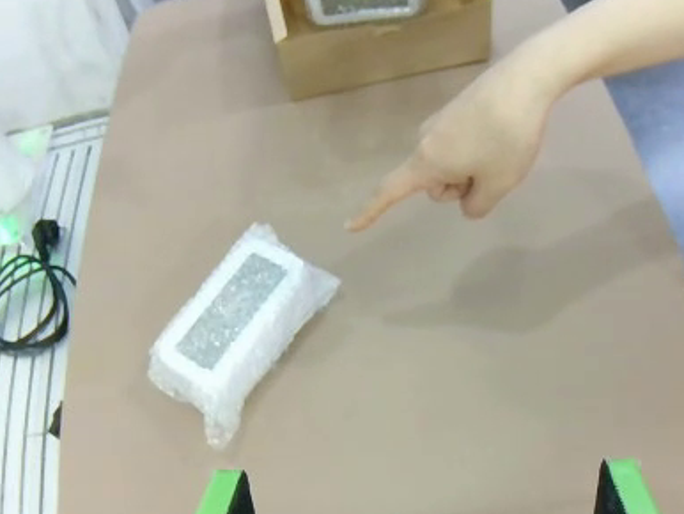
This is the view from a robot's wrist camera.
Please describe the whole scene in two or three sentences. A rectangular white item with a grey top is wrapped in clear bubble wrap and lies on a flat brown surface, while a hand reaches in from the right with its index finger extended. At the top is an open cardboard box with a similar-looking item inside, and a black cable with a plug lies off to the left. Two green gripper tips show at the bottom edge.
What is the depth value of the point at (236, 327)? It's about 514 mm away.
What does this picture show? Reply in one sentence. A hand points toward a white and grey item wrapped in bubble wrap on a brown tabletop, with part of a cardboard box behind it.
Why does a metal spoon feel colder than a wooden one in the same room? Metal conducts heat away from your hand faster than wood does, so it feels colder even at the same temperature.
